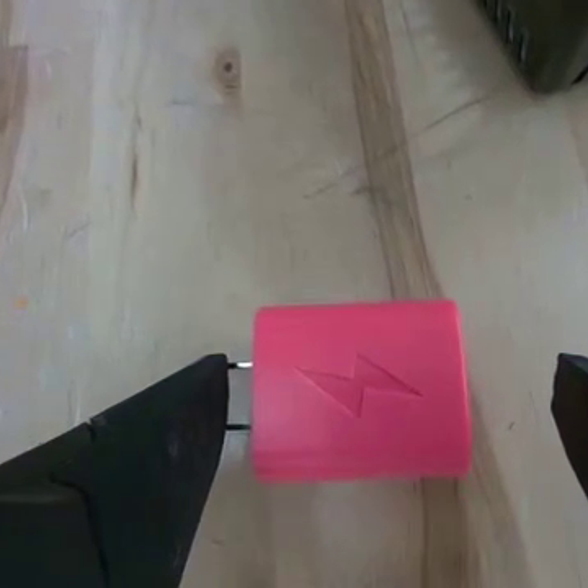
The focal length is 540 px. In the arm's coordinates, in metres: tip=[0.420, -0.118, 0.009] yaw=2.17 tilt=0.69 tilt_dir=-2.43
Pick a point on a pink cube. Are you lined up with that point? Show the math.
Pink cube: pixel (358, 389)
Spot straight below the gripper: (401, 381)
Offset right in the image ≈ -0.007 m
Offset up in the image ≈ -0.004 m
Image right, in the arm's axes = (cos(yaw), sin(yaw)) = (cos(2.17), sin(2.17)) = (-0.564, 0.826)
Image up, in the arm's axes = (-sin(yaw), cos(yaw)) = (-0.826, -0.564)
Move = offset right × image right + offset up × image up = -0.007 × (-0.564, 0.826) + (-0.004) × (-0.826, -0.564) = (0.007, -0.004) m
Goal = tip + move = (0.420, -0.118) + (0.007, -0.004) = (0.427, -0.122) m
Distance to move = √(0.007² + (-0.004)²) = 0.008 m
Lined up (within 0.02 m)? 0.008 < 0.02, so yes
